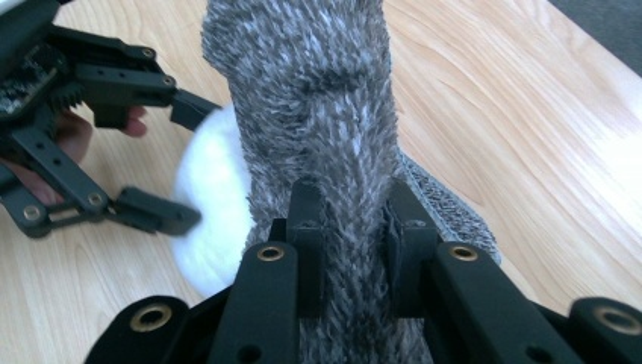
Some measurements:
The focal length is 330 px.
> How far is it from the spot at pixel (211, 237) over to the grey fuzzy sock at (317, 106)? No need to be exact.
10 cm
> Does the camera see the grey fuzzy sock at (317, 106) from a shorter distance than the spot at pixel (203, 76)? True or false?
True
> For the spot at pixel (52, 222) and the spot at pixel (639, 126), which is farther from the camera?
The spot at pixel (639, 126)
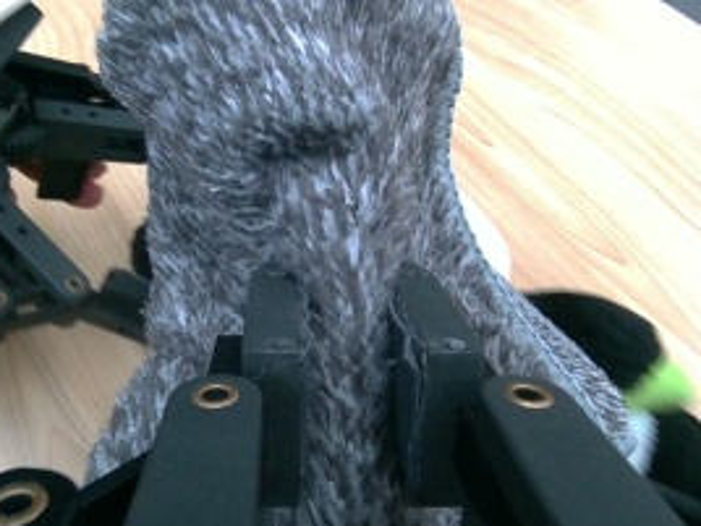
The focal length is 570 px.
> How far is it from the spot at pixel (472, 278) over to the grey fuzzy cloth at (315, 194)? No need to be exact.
4 cm
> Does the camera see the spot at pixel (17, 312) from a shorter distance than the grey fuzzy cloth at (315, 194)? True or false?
False
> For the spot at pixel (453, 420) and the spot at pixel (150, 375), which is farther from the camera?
The spot at pixel (150, 375)
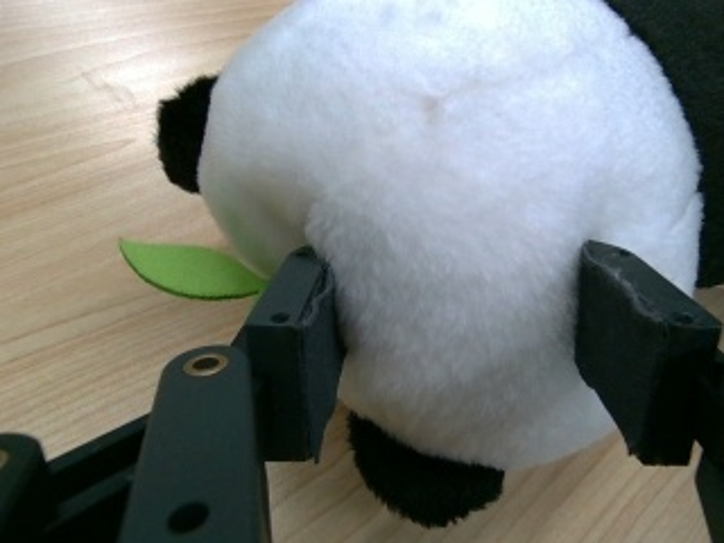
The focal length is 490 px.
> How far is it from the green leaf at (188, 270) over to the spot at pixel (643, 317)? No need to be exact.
15 cm
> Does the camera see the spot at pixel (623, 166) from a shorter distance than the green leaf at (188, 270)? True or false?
True
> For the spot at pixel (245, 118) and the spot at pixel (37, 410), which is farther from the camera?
The spot at pixel (37, 410)
